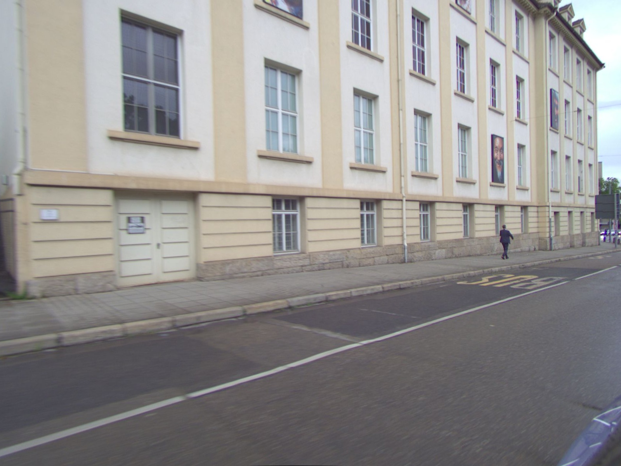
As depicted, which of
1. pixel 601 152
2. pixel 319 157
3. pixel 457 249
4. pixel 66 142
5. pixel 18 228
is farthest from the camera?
pixel 601 152

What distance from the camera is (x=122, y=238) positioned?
9750 millimetres

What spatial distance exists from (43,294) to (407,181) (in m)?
14.7

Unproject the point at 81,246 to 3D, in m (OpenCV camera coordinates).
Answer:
(-5.35, 0.31, 8.79)

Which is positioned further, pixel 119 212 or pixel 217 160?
pixel 217 160

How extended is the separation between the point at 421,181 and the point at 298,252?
8426 mm

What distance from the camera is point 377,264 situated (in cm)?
1614

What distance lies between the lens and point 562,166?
1285 inches

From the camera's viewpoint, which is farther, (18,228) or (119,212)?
(119,212)

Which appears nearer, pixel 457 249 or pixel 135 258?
pixel 135 258

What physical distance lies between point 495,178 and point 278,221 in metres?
17.4

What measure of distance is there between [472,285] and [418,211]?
768 cm

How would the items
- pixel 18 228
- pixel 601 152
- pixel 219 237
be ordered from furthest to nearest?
1. pixel 601 152
2. pixel 219 237
3. pixel 18 228

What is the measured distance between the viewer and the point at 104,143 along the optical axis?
9262 mm

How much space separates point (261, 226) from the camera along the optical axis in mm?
12334

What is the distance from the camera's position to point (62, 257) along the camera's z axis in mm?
8554

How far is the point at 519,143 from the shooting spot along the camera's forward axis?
27.9 metres

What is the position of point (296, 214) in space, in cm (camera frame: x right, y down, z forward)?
(-54, -64, 1417)

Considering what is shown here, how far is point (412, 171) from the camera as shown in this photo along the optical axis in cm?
1851

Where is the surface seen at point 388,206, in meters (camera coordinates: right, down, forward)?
(3.42, -1.13, 17.02)

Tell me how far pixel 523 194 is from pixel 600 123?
839 inches

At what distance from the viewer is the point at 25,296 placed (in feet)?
26.5

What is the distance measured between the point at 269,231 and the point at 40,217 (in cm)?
632
